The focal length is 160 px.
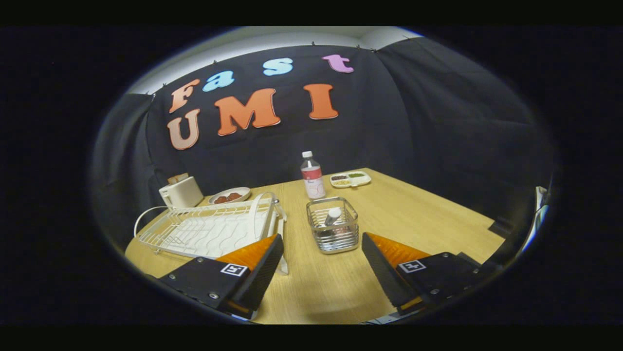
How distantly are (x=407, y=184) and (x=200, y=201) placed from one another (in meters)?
0.920

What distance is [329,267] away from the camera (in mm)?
225

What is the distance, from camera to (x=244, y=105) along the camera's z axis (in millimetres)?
677

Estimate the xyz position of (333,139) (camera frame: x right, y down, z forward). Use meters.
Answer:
(0.094, -0.251, 0.787)

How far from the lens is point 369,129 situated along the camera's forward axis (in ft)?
2.573

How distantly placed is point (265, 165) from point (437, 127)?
0.926 m

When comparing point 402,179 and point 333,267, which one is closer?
point 333,267

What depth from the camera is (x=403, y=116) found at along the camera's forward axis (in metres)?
0.737

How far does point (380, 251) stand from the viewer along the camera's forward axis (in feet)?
0.334

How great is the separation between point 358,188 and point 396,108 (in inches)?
24.45

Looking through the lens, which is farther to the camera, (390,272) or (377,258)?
(377,258)

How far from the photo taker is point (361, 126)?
2.559 feet

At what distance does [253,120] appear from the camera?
0.708 meters

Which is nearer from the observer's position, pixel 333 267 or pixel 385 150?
pixel 333 267

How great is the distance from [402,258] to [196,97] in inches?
44.09

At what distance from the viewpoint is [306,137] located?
0.768m

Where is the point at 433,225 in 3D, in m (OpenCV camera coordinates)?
(0.230, 0.098, 0.235)

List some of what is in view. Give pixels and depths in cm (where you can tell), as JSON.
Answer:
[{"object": "white plate", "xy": [223, 201]}, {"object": "wire basket", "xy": [333, 231]}, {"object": "divided tray", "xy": [350, 179], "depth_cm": 61.0}, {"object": "clear bottle", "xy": [312, 176]}, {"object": "white dish rack", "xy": [207, 229], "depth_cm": 37.5}, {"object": "white toaster", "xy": [181, 191], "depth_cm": 49.8}]
